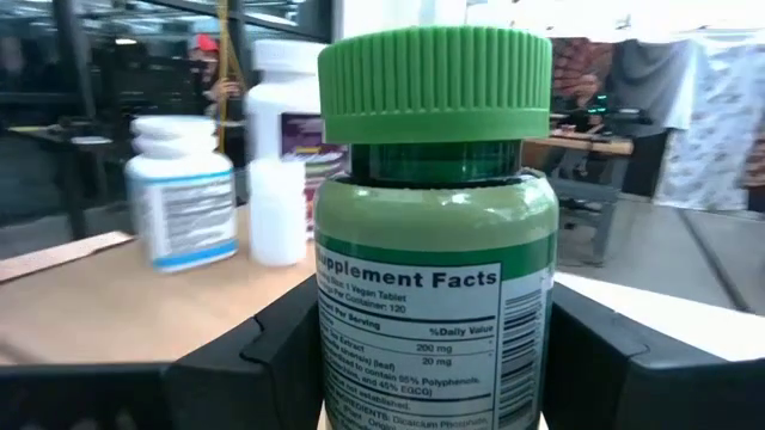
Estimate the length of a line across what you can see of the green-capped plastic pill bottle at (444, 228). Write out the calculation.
Actual size: about 4.3 cm
Opposite edges: (316, 228), (556, 228)
Size in pixels = 556 - 316 = 240 px
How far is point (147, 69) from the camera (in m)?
1.928
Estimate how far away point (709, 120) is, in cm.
343.2
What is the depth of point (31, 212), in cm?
261.8
